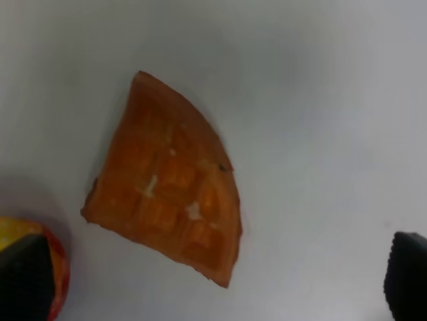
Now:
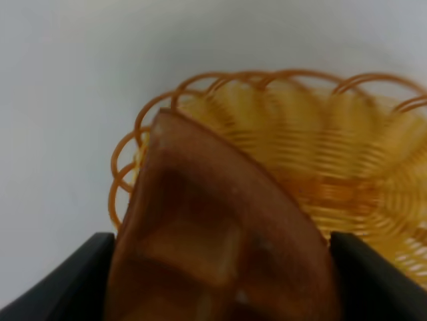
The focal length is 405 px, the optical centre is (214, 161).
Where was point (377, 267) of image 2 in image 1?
on the gripper
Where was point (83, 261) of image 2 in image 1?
on the gripper
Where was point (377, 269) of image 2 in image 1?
on the gripper
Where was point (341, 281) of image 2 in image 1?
on the gripper
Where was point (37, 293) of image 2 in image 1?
on the gripper
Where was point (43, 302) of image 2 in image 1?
on the gripper
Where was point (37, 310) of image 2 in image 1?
on the gripper
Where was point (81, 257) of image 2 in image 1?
on the gripper
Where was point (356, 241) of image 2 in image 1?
on the gripper
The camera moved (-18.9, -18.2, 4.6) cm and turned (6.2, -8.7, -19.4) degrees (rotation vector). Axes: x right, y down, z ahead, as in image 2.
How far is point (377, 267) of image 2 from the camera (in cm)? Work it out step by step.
In image 1: it moves with the camera, so can't triangulate
Estimated depth ≈ 9.7 cm
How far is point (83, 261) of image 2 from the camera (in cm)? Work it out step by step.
In image 1: it moves with the camera, so can't triangulate
Estimated depth ≈ 9.7 cm
